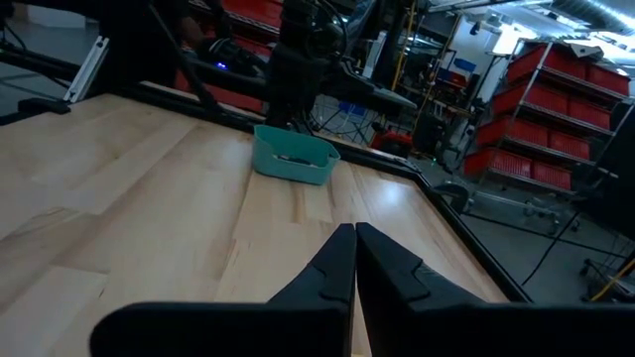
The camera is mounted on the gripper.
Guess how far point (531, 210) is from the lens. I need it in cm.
Around 361.0 centimeters.
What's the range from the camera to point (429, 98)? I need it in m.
About 4.478 meters from the camera.
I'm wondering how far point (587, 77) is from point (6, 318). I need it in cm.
They're about 433.5 centimeters apart.
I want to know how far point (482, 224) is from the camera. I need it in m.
About 3.193 meters.
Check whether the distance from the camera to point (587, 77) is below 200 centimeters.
no
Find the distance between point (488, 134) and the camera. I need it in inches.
It's about 138.2 inches away.
